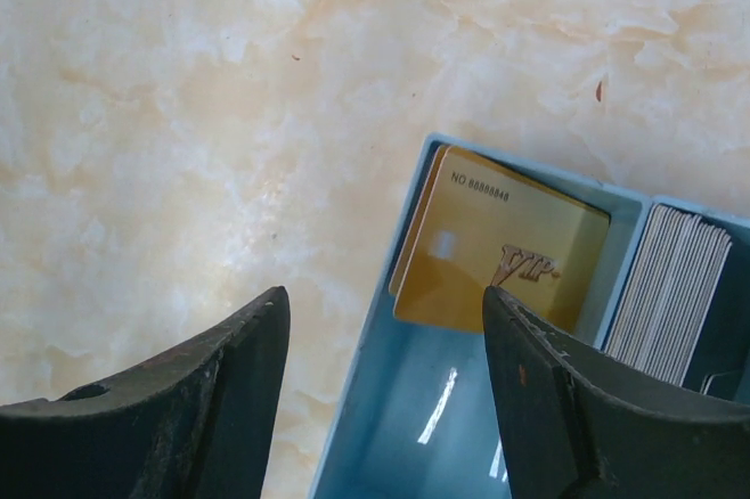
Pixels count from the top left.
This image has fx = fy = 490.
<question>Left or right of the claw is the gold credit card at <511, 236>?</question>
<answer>I'm going with right.</answer>
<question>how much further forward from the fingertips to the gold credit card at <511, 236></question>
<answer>That'd be 1.0 inches.</answer>
